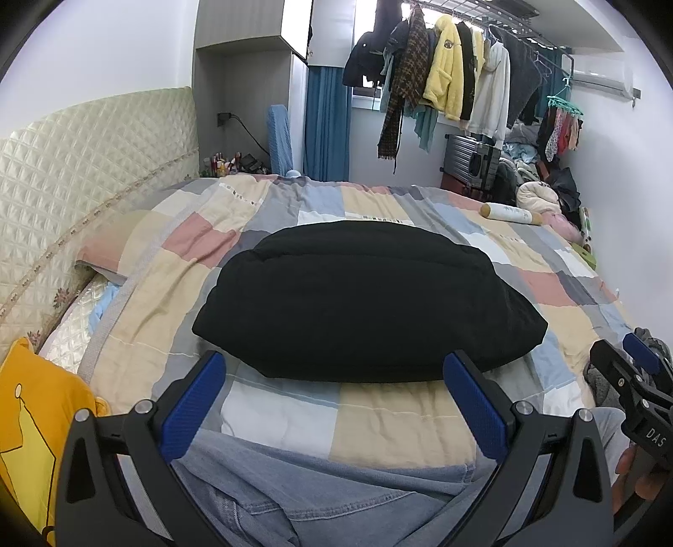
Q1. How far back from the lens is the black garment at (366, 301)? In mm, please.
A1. approx. 341 mm

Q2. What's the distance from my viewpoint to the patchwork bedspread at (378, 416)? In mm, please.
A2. approx. 332 mm

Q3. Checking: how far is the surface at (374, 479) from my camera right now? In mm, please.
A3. approx. 238 mm

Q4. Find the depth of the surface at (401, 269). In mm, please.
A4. approx. 377 mm

